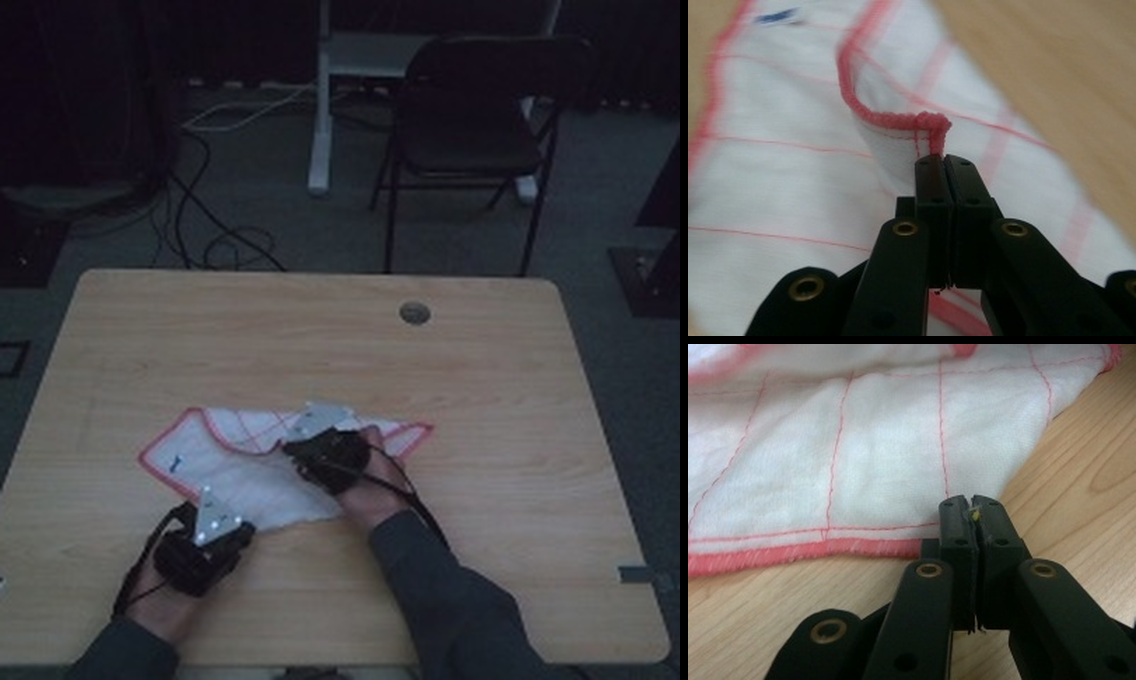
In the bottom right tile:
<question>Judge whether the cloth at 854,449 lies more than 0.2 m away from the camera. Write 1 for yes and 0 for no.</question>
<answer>0</answer>
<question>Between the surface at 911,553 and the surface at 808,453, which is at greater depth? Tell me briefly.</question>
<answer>The surface at 808,453, I'd say.</answer>
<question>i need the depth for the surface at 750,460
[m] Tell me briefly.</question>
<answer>Estimated at 0.129 m.</answer>
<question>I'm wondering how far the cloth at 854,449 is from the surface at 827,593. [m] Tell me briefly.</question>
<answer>Around 0.055 m, point to point.</answer>
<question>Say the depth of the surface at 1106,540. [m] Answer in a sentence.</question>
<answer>It's about 0.104 m away.</answer>
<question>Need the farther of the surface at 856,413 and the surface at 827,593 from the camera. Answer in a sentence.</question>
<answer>The surface at 856,413 is the farther one.</answer>
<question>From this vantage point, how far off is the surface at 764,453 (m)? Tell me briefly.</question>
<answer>0.123 m, roughly.</answer>
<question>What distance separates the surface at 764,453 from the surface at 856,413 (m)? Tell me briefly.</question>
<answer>0.041 m or so.</answer>
